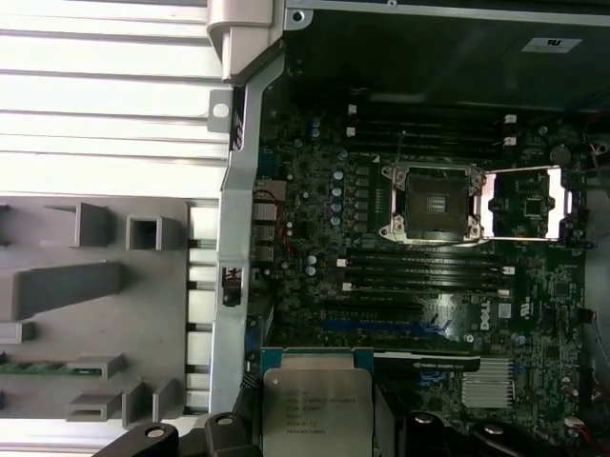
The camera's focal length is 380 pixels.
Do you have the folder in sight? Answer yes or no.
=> No.
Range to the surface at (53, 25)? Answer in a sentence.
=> It's roughly 36.5 cm from the lens.
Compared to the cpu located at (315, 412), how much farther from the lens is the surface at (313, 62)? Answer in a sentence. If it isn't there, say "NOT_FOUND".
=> It's 13.8 cm deeper.
